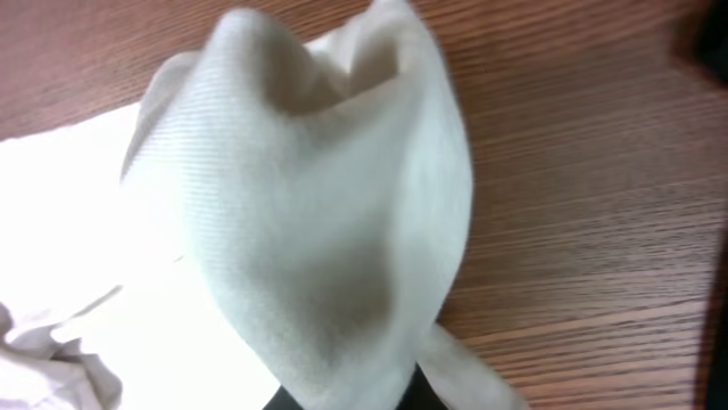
- depth to point [520, 167] (inches): 6.5
- range to point [462, 297] (inches): 7.1
- point [710, 146] depth (inches): 6.0
- closest to lens, point [579, 67] or point [76, 224]: point [579, 67]
- distance between point [661, 277] and point [520, 167] (inches): 3.2
- camera-to-point [75, 27] distance (inches): 7.3
- point [661, 277] z-depth (inches): 6.5
- point-to-point distance point [579, 67]–point [75, 27] (inches): 9.5
